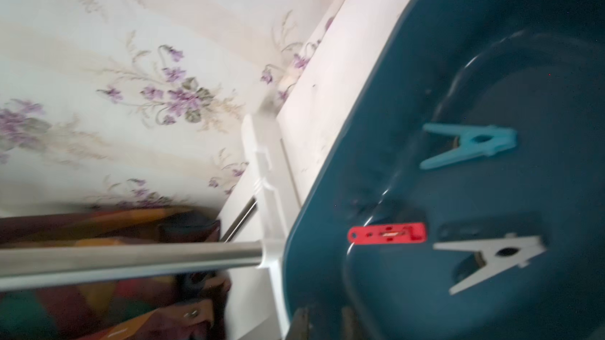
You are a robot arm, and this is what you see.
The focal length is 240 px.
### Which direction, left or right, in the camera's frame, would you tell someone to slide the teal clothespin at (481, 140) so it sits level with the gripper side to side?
left

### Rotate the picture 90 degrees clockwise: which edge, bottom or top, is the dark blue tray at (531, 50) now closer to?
bottom

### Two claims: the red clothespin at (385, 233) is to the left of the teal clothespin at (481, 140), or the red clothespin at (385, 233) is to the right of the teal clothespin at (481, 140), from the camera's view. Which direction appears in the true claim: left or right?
left

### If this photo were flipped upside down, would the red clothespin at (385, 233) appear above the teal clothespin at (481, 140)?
yes

